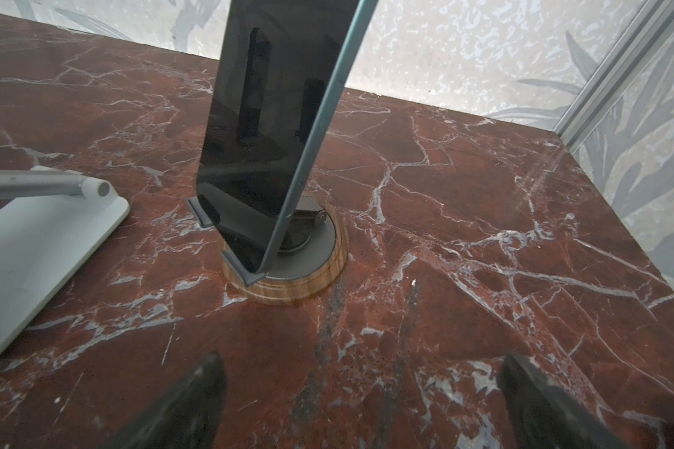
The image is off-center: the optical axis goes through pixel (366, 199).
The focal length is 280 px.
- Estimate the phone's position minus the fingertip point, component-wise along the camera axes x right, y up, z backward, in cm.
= -1.9, 11.8, -0.5
